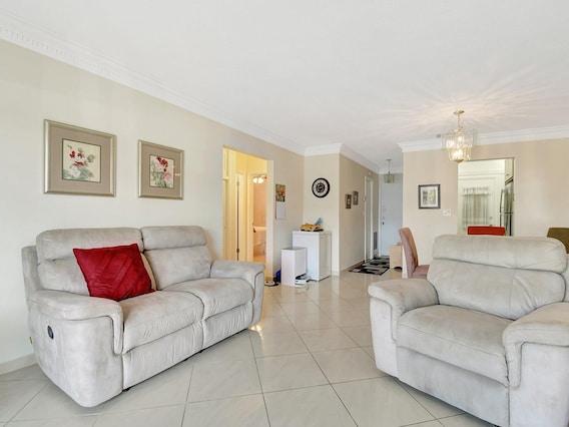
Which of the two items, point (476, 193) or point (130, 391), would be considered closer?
point (130, 391)

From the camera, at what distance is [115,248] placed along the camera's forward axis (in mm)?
2397

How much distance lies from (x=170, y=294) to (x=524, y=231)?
5.07 m

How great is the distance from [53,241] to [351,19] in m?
2.57

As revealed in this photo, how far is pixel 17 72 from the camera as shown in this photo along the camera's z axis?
2.20 m

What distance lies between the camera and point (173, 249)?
2969mm

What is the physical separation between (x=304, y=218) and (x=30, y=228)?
424 centimetres

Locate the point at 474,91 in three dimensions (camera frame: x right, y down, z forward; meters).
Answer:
(1.98, -1.27, 3.01)

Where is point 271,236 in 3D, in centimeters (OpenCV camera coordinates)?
(-20, 37, 494)

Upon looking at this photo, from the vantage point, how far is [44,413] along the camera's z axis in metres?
1.73

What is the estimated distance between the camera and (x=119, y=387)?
1.83 metres

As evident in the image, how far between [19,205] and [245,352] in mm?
1999

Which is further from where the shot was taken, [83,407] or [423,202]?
[423,202]

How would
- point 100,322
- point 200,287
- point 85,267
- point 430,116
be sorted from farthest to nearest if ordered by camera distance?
point 430,116 → point 200,287 → point 85,267 → point 100,322

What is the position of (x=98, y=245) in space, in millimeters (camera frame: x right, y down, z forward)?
(-1447, 246, 2378)

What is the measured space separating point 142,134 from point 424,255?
468 centimetres

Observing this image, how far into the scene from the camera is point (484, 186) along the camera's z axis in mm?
6842

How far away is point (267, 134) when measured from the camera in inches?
183

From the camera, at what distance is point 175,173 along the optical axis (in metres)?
3.31

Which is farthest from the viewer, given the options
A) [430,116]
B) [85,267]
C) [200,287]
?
[430,116]

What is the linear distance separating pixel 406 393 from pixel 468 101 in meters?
3.09

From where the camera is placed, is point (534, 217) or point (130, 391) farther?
point (534, 217)

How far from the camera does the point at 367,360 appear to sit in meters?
2.28
